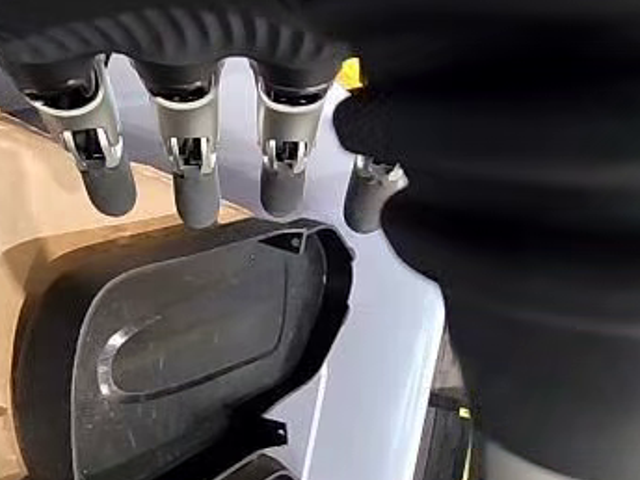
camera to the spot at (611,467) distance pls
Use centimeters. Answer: ~6.5cm.
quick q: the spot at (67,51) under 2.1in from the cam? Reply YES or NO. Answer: NO.
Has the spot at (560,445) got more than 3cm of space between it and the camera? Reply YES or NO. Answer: YES.
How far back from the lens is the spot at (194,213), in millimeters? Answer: ~181mm.
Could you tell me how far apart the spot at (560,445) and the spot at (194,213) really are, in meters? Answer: ~0.135m.
